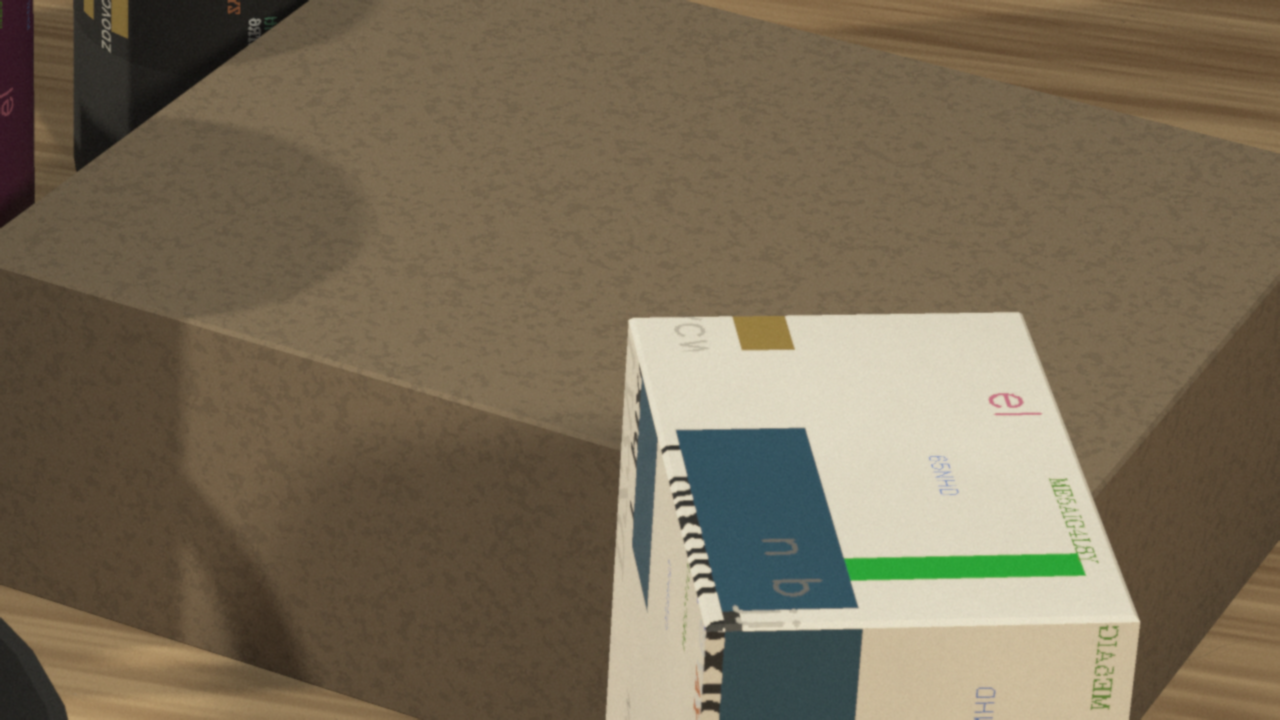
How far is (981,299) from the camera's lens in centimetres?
105.1

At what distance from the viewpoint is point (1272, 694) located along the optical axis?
3.509ft

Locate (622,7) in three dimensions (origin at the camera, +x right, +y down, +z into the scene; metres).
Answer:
(-0.004, -0.079, 1.162)

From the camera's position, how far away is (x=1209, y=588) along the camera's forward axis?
42.50 inches

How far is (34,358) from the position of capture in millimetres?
1049

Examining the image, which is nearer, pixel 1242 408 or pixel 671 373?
pixel 671 373

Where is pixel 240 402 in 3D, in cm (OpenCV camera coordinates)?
(-7.9, 0.8, 103.0)

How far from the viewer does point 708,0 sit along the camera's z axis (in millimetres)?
1346

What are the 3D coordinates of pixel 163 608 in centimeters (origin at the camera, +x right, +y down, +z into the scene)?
(-9.7, 5.1, 106.2)

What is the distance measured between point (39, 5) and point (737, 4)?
17.9 cm

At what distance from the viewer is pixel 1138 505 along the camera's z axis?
1.015 metres

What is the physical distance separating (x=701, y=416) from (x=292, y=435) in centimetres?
20.9

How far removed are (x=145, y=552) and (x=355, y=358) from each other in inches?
2.86

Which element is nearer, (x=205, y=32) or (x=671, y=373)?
(x=671, y=373)

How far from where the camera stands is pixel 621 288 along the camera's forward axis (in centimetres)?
104.7

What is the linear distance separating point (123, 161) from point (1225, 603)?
0.816ft

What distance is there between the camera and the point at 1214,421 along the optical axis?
104.9 centimetres

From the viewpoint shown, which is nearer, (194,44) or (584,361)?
(584,361)

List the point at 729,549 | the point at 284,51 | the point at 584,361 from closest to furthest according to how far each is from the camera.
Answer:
the point at 729,549 < the point at 584,361 < the point at 284,51

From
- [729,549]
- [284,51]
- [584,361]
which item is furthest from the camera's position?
[284,51]

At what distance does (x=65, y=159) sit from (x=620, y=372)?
0.273 m

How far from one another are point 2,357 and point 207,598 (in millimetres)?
64

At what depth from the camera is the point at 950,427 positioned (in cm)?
83.5
